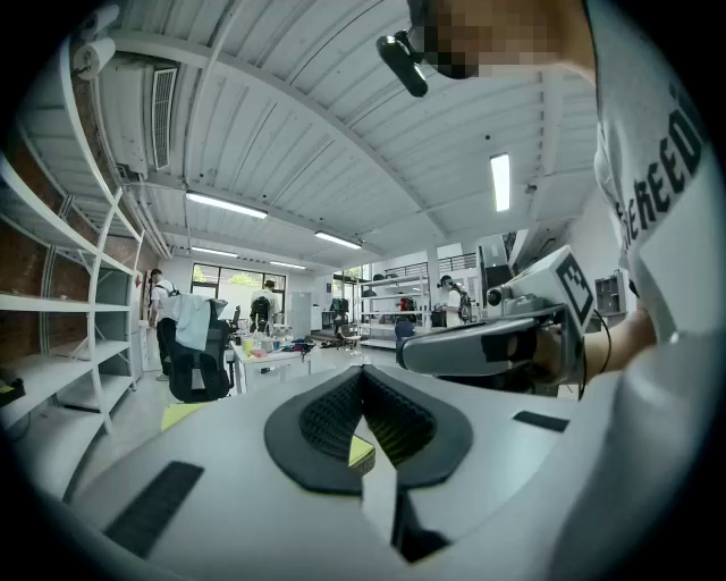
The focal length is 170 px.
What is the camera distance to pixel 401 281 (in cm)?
443.4

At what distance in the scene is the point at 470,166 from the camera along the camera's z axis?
5.822ft

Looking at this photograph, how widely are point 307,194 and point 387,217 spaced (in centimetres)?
156.6

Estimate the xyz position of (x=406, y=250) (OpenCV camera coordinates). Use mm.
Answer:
(1272, -939, 4521)

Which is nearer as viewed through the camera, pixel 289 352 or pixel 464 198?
pixel 289 352

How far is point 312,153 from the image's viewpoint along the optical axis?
1701 millimetres

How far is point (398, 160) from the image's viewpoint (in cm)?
183.2

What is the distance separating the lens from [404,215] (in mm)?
3094

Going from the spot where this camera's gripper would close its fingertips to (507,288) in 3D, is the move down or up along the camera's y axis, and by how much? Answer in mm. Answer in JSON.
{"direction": "up", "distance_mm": 49}

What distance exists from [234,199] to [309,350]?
2.604 metres

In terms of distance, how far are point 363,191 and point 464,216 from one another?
2.145m

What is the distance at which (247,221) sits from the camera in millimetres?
3017

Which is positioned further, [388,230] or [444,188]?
[388,230]

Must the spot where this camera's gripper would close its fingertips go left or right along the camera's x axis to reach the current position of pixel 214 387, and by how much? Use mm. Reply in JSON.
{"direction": "left", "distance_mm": 1109}

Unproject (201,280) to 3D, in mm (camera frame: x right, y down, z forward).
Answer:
(-4713, -109, 4006)

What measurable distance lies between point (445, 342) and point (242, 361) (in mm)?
1224

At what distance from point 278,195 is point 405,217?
2.253m

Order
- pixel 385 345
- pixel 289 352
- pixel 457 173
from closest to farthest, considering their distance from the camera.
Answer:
pixel 289 352 < pixel 457 173 < pixel 385 345

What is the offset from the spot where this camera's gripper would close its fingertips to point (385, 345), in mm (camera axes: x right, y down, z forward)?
(639, 1522, 4129)

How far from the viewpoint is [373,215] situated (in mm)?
3125

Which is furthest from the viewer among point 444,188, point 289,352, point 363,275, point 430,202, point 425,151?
point 363,275

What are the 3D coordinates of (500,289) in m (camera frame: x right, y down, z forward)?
(0.146, 0.006, 0.148)

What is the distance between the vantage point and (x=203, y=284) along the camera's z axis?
13.269 ft

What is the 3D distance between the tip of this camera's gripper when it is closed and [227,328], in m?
1.413

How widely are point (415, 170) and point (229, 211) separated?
3.216 m

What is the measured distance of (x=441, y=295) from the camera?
378.8 cm

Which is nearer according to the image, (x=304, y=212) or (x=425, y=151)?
(x=425, y=151)
